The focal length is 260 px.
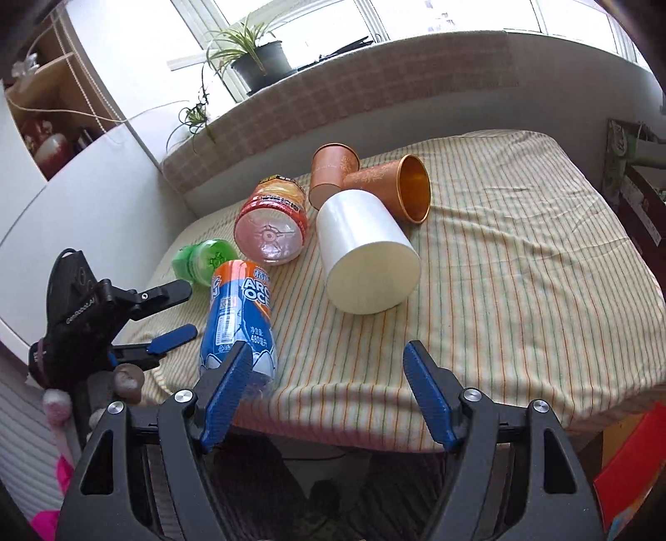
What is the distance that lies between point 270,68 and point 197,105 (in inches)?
7.89

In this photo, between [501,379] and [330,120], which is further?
[330,120]

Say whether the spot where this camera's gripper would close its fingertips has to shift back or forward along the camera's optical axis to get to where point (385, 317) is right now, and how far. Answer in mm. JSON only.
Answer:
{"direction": "forward", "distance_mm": 78}

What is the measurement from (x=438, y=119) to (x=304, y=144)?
29.4 cm

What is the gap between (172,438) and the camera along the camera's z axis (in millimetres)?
50

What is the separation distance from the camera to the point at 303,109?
0.451m

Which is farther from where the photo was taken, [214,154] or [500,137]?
[214,154]

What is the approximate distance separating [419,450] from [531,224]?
0.222 metres

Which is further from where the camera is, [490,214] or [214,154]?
[214,154]

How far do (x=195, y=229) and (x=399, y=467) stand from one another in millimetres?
633

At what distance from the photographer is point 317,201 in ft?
1.055

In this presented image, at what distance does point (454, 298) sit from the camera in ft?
0.618

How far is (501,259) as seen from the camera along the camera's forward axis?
185mm

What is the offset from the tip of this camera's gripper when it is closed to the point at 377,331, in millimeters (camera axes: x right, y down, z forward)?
(38, 7, 71)

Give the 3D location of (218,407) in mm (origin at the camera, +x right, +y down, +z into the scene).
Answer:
(-36, 43, 72)

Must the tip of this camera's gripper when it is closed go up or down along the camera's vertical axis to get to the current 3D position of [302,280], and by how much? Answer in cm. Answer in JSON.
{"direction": "up", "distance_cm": 3.3}

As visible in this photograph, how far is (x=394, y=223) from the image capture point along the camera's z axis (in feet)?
0.634

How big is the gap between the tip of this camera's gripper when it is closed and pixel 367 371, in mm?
69

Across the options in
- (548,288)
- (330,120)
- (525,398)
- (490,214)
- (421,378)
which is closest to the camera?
(421,378)

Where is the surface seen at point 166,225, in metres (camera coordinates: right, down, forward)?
(-0.477, -0.153, 0.642)

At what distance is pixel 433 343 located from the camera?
0.172 metres

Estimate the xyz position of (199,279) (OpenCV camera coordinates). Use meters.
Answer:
(-0.166, 0.003, 0.303)

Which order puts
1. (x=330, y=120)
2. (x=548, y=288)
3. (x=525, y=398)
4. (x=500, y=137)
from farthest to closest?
(x=330, y=120) → (x=500, y=137) → (x=548, y=288) → (x=525, y=398)

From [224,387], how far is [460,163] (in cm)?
35.8

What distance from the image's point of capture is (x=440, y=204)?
0.866 ft

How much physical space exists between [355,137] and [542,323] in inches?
19.06

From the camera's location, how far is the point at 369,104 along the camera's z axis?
419 millimetres
